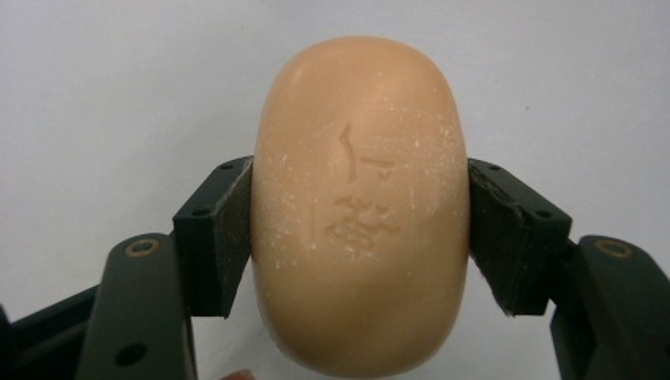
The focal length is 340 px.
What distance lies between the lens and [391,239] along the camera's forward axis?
0.079m

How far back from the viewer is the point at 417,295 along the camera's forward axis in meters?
0.081

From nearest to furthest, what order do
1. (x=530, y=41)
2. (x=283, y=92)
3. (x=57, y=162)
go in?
(x=283, y=92), (x=57, y=162), (x=530, y=41)

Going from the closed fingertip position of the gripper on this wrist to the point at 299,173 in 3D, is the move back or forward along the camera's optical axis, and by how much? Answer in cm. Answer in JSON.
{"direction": "back", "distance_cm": 2.5}

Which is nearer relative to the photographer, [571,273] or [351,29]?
[571,273]

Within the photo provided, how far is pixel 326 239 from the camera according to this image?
7.9 cm

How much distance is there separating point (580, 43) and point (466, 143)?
85mm

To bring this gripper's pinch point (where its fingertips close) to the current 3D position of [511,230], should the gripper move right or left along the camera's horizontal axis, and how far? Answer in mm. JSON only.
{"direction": "right", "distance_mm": 35}

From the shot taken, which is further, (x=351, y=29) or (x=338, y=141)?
(x=351, y=29)

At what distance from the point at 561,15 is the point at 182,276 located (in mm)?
215

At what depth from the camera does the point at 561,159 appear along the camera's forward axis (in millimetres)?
161

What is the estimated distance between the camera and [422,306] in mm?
82

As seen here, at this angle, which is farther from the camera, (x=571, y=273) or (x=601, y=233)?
(x=601, y=233)

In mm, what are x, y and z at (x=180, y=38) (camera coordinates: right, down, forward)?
(-76, -75, 168)

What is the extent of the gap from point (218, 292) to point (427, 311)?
0.160 ft

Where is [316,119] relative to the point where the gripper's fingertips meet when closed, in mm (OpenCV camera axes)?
(-9, -13, -22)

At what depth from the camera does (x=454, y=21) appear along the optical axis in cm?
17.6

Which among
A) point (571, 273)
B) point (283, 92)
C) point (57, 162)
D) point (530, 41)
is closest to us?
point (571, 273)

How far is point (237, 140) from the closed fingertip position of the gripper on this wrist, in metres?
0.073

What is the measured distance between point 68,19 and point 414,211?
19.5cm

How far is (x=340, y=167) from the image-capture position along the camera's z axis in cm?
8.0

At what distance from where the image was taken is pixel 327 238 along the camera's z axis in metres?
0.079

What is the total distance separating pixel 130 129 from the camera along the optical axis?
157 millimetres

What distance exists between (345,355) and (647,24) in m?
0.226

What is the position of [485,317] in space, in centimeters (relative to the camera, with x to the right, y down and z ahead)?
(6.4, 5.4, 14.4)

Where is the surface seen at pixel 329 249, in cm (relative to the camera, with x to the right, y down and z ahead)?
(-0.1, 1.3, 7.8)

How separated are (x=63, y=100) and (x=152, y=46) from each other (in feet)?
0.156
